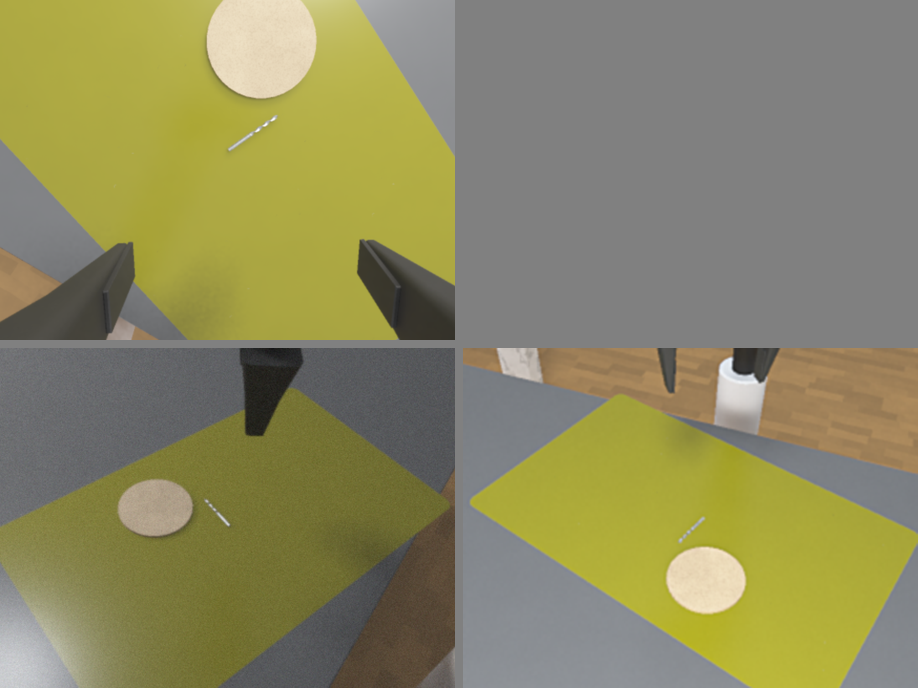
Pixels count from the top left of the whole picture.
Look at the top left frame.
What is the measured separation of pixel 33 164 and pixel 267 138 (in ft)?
0.74

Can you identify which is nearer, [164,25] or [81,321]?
[81,321]

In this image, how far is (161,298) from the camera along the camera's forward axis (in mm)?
429

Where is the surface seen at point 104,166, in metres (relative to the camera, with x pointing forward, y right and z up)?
(0.392, -0.119, 0.003)

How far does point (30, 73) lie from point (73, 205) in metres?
0.13

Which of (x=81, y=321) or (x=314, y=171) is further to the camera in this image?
(x=314, y=171)

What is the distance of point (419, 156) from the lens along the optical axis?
1.330 feet

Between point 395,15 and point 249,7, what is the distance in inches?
5.47

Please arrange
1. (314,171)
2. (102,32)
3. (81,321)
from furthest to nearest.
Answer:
(314,171)
(102,32)
(81,321)

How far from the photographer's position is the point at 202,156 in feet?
1.29

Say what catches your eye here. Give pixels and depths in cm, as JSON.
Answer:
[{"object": "coaster", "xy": [261, 41], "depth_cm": 36.7}]

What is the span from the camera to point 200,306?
1.422ft

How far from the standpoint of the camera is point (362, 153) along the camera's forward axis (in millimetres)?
401

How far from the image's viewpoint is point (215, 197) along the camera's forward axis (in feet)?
1.33

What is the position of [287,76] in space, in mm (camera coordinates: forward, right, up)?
(376, 57, 88)

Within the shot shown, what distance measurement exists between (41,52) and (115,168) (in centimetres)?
12.4

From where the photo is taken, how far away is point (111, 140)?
0.39 metres

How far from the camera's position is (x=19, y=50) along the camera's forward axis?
1.191ft
